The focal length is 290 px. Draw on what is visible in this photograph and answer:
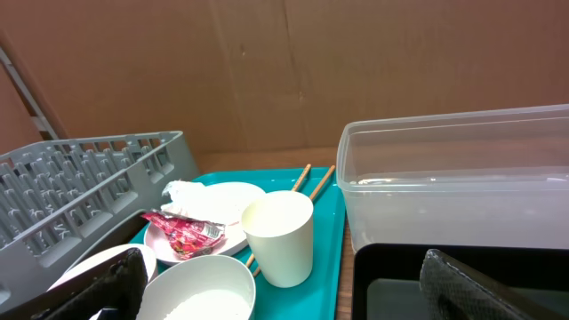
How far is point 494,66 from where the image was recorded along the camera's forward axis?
486mm

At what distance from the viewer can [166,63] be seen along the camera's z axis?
0.65m

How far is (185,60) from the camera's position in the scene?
2.080 feet

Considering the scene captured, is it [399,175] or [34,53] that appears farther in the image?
[34,53]

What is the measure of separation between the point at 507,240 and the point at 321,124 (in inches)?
15.46

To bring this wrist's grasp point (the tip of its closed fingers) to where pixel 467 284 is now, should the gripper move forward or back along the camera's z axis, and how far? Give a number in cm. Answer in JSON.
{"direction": "back", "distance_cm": 2.3}

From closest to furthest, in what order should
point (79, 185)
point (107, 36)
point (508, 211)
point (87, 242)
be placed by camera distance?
point (508, 211) → point (87, 242) → point (79, 185) → point (107, 36)

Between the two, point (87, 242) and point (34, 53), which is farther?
point (34, 53)

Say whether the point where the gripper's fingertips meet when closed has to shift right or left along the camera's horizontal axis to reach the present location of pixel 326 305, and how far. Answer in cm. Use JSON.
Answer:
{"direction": "right", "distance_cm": 4.4}

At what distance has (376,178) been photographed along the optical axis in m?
0.46

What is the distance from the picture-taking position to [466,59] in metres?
0.49

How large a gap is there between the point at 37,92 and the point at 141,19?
0.46 metres

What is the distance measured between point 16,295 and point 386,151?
0.49 metres

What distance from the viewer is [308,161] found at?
1.943 feet

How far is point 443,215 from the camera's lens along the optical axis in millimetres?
279

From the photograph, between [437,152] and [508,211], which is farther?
[437,152]

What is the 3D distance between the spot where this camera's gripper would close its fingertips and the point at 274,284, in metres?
0.24

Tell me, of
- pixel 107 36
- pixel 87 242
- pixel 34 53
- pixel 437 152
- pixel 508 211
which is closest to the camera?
pixel 508 211

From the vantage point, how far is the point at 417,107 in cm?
55.0

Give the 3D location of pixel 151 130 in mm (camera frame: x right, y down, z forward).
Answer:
(-344, -75, 759)

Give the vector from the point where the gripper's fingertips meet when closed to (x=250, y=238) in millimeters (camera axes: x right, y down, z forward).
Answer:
(-31, 45, 194)

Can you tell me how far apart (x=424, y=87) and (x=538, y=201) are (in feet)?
1.08

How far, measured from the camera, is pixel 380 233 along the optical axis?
1.018ft

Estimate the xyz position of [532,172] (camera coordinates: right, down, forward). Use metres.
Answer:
(0.356, 0.020, 0.406)

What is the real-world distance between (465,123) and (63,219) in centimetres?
54.6

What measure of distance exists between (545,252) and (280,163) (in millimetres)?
433

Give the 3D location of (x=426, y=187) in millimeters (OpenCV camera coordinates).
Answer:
(131, 26, 261)
